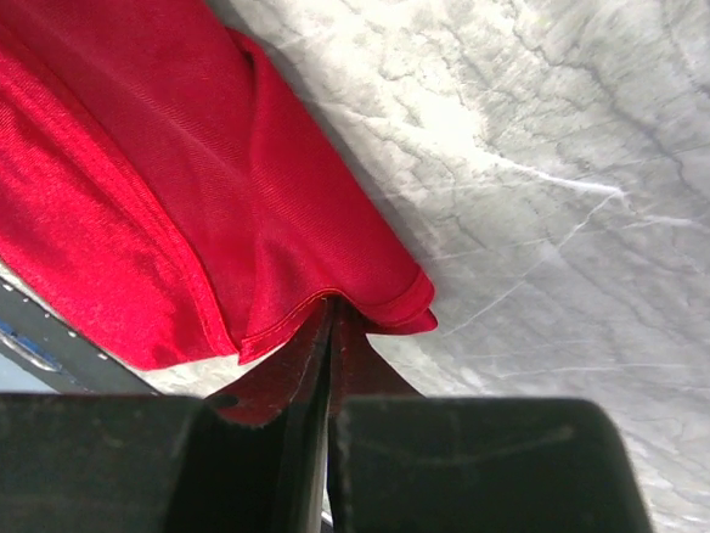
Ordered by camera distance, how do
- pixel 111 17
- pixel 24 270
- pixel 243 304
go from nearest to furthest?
pixel 111 17 < pixel 243 304 < pixel 24 270

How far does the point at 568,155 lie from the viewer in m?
0.097

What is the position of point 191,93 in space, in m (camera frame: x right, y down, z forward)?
(-0.039, -0.041, 0.113)

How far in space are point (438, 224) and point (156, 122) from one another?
3.13 inches

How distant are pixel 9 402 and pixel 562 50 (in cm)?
9.3

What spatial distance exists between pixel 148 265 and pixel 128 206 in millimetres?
26

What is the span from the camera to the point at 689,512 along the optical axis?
16.7 cm

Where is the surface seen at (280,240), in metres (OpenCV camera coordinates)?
(-0.021, -0.007, 0.134)

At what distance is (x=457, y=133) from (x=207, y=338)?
130mm

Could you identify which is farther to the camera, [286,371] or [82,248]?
[82,248]

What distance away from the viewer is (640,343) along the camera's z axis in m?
0.123

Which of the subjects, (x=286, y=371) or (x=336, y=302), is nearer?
(x=286, y=371)

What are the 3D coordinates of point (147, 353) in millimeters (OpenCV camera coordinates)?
(-90, 38, 206)

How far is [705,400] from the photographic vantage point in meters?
0.129

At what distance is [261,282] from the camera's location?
0.150 meters

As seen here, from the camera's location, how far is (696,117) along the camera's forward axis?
0.274 ft

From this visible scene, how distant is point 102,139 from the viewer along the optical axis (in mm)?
140

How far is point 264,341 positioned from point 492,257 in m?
0.085

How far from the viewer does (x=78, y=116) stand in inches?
5.35

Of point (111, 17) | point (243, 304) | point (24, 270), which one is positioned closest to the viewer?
point (111, 17)

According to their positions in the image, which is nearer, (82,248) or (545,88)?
(545,88)

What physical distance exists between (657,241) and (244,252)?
0.109m

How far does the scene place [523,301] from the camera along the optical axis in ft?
0.419
